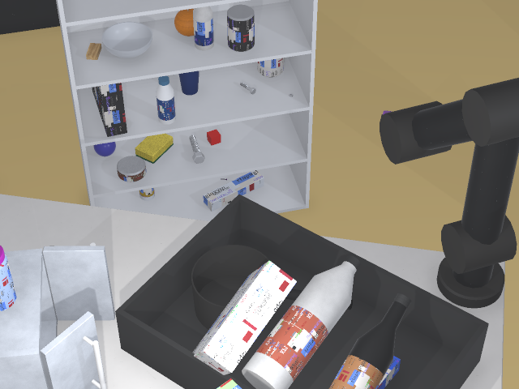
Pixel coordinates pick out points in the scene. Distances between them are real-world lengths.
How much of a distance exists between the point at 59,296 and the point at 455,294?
812 millimetres

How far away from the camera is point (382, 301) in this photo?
2.18 meters

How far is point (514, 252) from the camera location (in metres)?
2.14

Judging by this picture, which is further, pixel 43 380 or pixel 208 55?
pixel 208 55

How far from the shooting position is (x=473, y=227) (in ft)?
6.87

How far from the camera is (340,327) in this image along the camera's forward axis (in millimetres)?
2175

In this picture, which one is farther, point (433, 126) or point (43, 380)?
point (433, 126)

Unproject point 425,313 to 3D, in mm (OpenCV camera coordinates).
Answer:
(331, 237, 2117)

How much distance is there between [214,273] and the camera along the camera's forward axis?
2249 mm

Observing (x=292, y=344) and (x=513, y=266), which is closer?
(x=292, y=344)

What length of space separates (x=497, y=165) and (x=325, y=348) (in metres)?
0.51

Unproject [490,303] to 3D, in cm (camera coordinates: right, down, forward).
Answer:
(48.1, 22.8, 221.1)

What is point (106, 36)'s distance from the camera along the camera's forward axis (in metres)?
2.90

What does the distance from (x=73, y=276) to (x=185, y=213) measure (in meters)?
1.24

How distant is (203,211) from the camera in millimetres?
3324

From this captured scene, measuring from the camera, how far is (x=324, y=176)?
3454 millimetres

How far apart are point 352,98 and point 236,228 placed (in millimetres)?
1520
